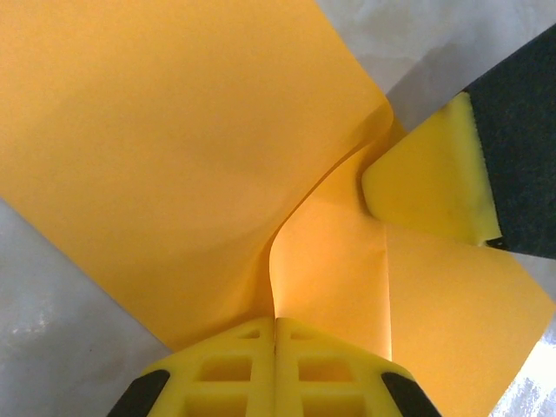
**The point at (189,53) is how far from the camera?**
Approx. 0.090 meters.

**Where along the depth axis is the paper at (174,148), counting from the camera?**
Approx. 0.088 meters.

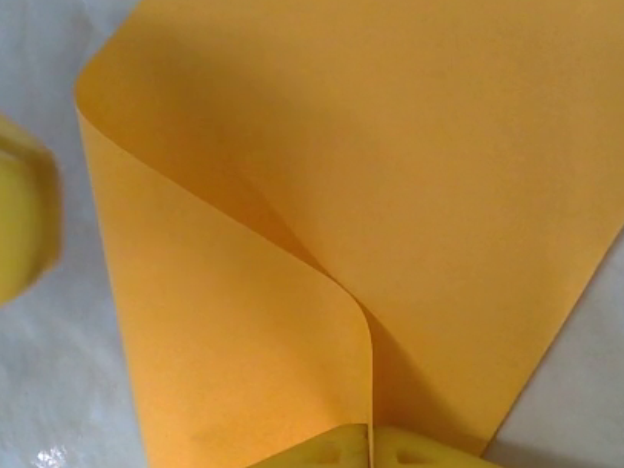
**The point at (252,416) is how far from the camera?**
Approx. 0.108 meters.

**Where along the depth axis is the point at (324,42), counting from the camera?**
Approx. 0.096 meters.

